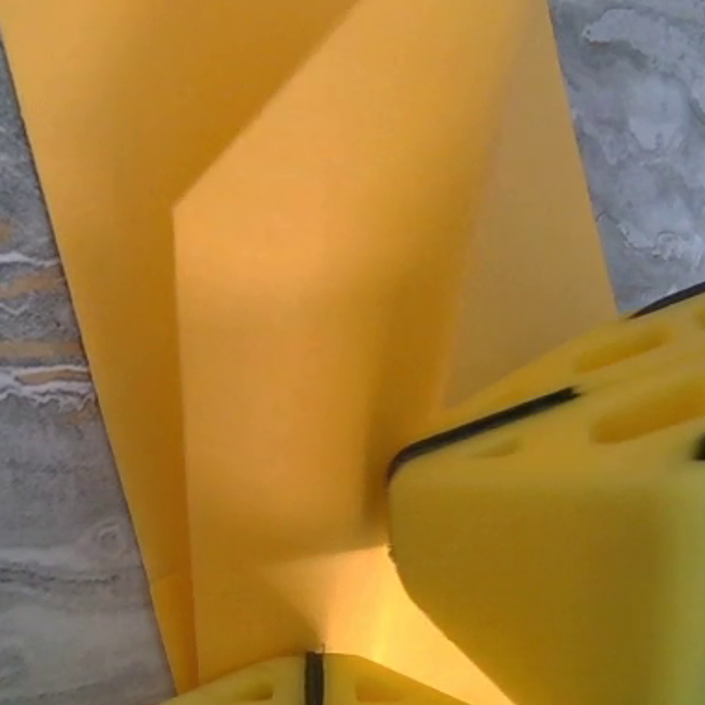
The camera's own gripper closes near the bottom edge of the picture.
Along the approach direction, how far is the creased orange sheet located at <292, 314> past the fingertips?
0.7 in
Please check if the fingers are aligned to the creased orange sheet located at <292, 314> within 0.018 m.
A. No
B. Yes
A.
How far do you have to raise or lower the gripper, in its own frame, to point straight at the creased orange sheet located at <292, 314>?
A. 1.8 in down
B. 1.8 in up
B.
